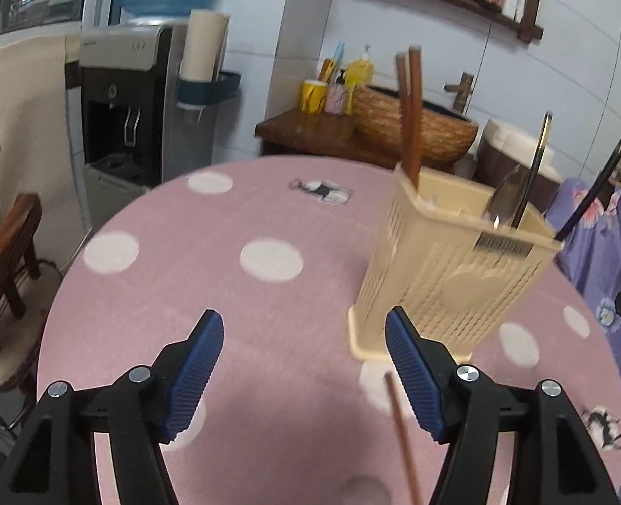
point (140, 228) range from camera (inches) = 13
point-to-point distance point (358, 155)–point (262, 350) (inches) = 23
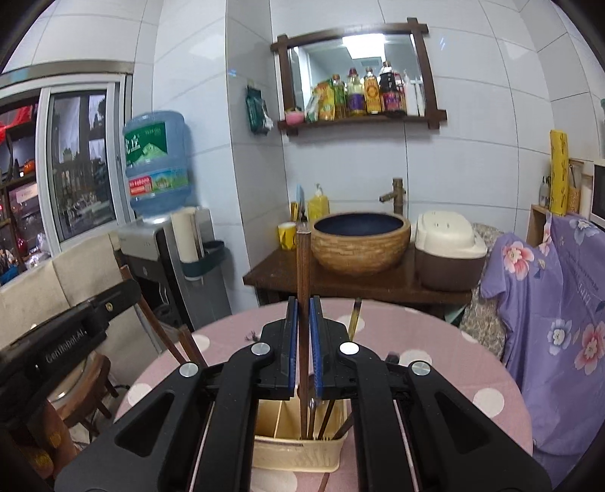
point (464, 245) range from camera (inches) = 20
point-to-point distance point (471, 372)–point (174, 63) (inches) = 57
